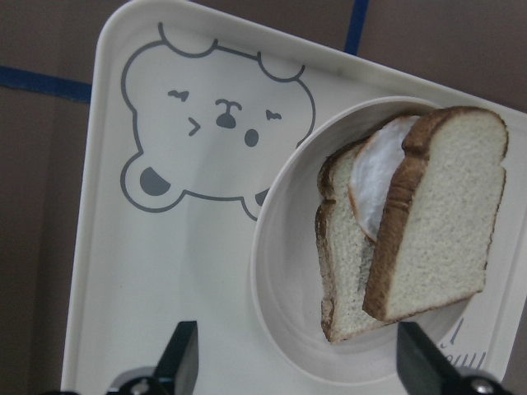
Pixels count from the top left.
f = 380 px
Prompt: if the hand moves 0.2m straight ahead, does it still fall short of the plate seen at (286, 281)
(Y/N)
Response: N.

